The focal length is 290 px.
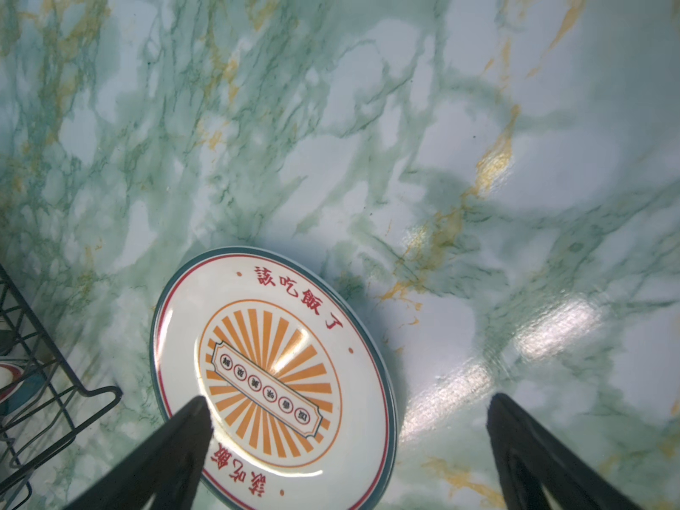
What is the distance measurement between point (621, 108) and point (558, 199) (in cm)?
3.8

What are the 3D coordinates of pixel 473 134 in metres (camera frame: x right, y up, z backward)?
(0.061, 0.052, -0.128)

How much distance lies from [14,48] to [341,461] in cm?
38.5

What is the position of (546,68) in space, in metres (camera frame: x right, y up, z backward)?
(0.086, 0.073, -0.114)

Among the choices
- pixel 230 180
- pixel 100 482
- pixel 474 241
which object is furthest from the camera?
pixel 230 180

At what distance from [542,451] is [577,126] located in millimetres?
118

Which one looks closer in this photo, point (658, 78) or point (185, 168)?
point (658, 78)

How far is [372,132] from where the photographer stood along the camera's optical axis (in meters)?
0.144

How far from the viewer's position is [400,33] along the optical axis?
13.1cm

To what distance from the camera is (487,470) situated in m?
0.068

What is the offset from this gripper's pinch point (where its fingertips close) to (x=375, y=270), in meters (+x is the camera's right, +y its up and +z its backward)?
(0.018, 0.041, -0.061)

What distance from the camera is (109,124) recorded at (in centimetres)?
21.1

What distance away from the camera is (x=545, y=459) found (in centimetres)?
6.1

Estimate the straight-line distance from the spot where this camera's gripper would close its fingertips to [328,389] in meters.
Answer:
0.087

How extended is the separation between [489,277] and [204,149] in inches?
7.17

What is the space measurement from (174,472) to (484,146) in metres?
0.161

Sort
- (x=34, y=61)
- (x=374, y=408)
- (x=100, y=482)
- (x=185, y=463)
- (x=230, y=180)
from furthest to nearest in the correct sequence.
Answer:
(x=34, y=61) → (x=230, y=180) → (x=374, y=408) → (x=185, y=463) → (x=100, y=482)

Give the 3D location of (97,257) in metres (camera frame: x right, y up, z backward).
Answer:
(-0.203, -0.002, -0.244)

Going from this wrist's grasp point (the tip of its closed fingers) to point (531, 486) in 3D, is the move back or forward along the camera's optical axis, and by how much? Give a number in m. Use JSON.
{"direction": "back", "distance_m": 0.032}

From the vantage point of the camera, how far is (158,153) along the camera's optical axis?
199 millimetres

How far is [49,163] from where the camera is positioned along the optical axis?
0.801 ft

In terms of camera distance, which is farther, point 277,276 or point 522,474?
point 277,276

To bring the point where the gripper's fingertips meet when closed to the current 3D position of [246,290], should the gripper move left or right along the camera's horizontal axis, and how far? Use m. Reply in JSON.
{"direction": "left", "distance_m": 0.061}

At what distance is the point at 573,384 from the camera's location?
13.2cm

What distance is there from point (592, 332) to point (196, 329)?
0.230 metres

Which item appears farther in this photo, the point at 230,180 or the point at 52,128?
the point at 52,128

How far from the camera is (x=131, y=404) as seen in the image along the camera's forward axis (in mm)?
264
